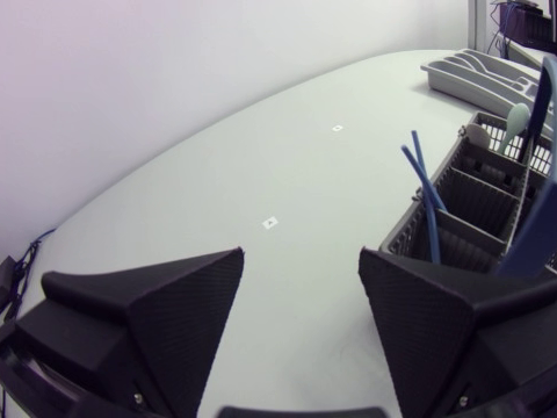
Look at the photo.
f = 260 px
1. How far into the scene is point [92, 191], counting from the camera? Answer in centimeters.
54.4
2. Give me the range from the camera to the white spoon near [514, 122]. Answer in centimeters.
18.0
3. What distance is point [229, 170] from the camera at? Answer in centimeters.
45.8
4. I'm trying to figure out if point [190, 268] or point [377, 41] is closer to the camera. Which?
point [190, 268]
5. Along the camera's viewing axis, how much farther is point [176, 38] than point [339, 302]? Answer in centimeters.
20.8
